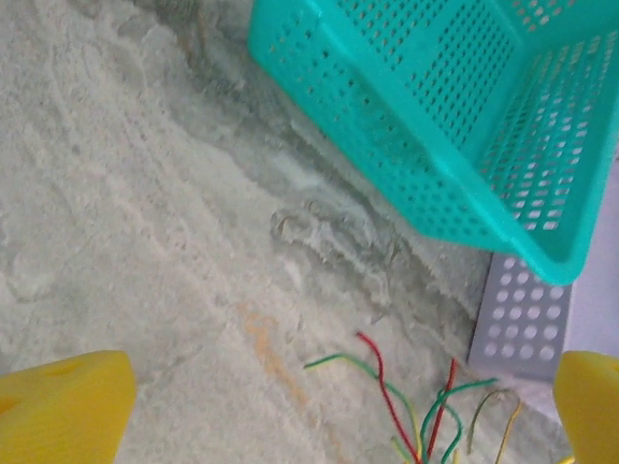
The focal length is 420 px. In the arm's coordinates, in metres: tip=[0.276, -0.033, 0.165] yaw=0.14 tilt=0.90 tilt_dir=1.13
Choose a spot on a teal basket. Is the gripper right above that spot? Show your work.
Teal basket: pixel (466, 78)
Where the gripper would land: (175, 350)
Gap right in the picture ≈ 0.232 m
Gap up in the picture ≈ 0.234 m
Picture right, in the arm's axes = (cos(yaw), sin(yaw)) = (cos(0.14), sin(0.14)) = (0.990, 0.140)
Picture up, in the arm's axes = (-sin(yaw), cos(yaw)) = (-0.140, 0.990)
Move = gap right * picture right + gap up * picture up = 0.232 * (0.990, 0.140) + 0.234 * (-0.140, 0.990) = (0.197, 0.264) m
Goal = tip + move = (0.276, -0.033) + (0.197, 0.264) = (0.473, 0.231) m
Length of the move = sqrt(0.197^2 + 0.264^2) = 0.329 m
Lined up (within 0.02 m)? 0.329 >= 0.02, so no
